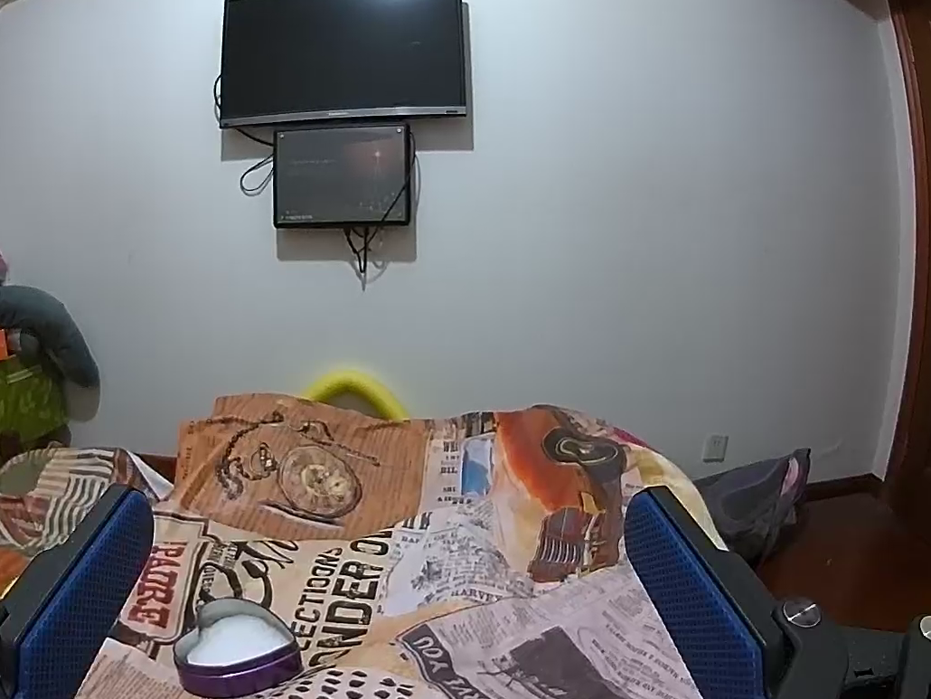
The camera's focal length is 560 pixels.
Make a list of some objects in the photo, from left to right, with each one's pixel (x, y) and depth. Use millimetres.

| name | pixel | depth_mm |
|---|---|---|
| purple heart-shaped box | [257, 675] | 365 |
| small black monitor | [325, 176] | 1530 |
| yellow curved tube | [334, 383] | 1677 |
| dark gray bag | [750, 505] | 1322 |

